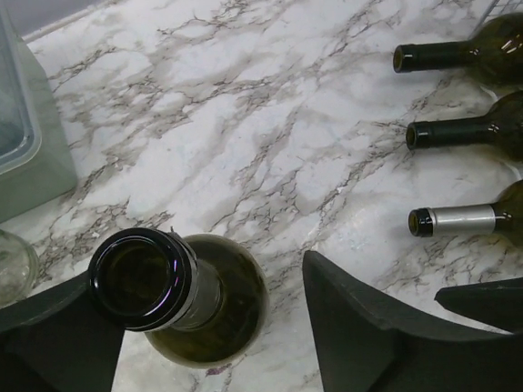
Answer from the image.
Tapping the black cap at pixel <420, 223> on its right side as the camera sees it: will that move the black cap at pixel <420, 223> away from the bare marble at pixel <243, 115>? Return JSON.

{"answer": "no"}

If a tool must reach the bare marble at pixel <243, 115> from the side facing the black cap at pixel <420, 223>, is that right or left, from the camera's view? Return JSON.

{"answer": "right"}

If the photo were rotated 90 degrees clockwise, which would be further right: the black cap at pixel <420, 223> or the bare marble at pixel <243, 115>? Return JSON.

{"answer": "the bare marble"}

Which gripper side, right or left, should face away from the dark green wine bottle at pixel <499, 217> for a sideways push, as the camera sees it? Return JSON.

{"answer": "left"}

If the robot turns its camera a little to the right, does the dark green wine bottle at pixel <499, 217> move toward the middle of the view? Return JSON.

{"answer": "yes"}

